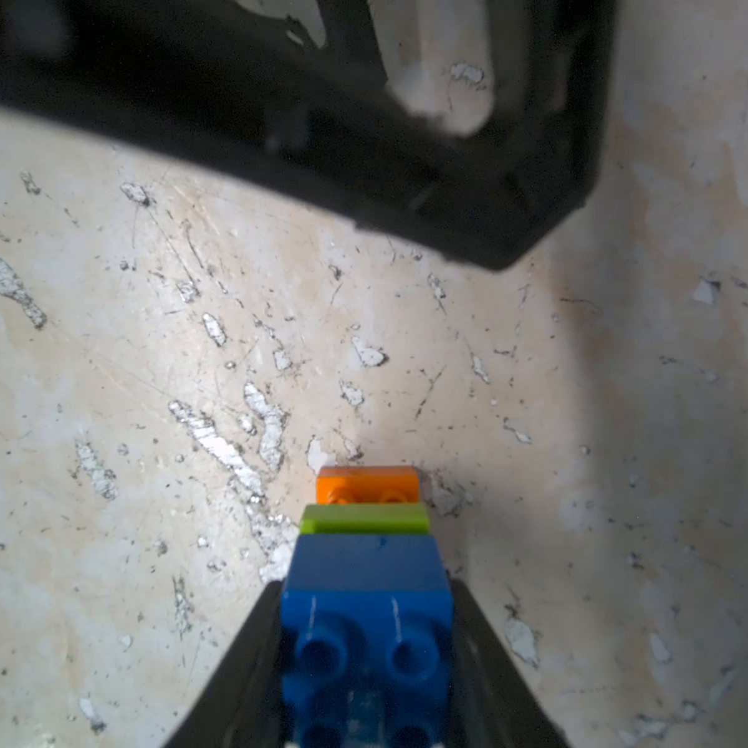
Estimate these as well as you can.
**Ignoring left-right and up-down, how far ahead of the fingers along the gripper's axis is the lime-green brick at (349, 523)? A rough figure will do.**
Roughly 0.01 m ahead of the tips.

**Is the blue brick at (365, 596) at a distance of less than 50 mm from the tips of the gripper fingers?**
Yes.

